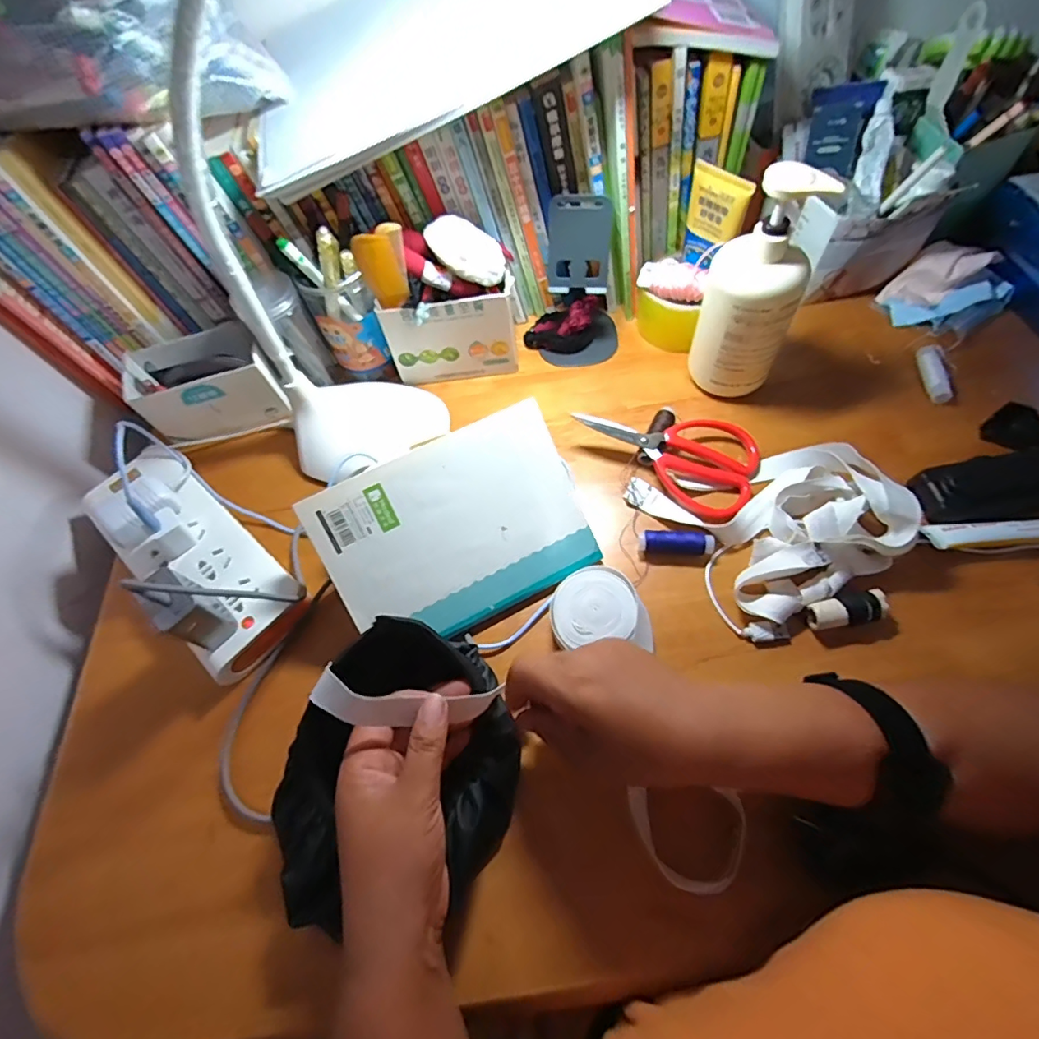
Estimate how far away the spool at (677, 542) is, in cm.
43.1
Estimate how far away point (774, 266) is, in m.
0.41
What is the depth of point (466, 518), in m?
0.40
